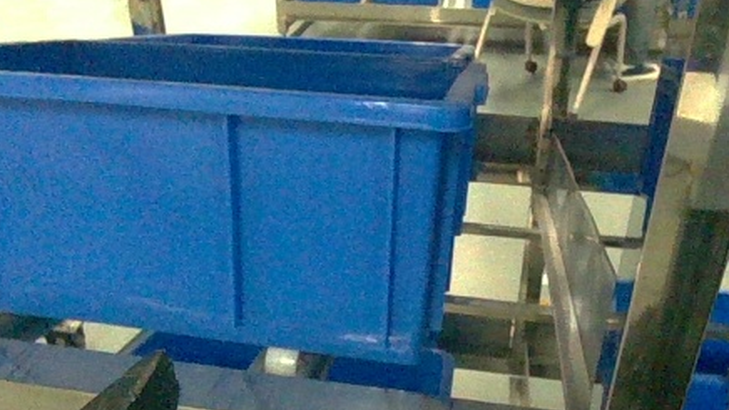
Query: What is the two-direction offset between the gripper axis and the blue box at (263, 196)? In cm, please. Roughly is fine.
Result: Left: 9 cm and down: 13 cm
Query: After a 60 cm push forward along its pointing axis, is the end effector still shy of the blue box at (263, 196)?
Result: No
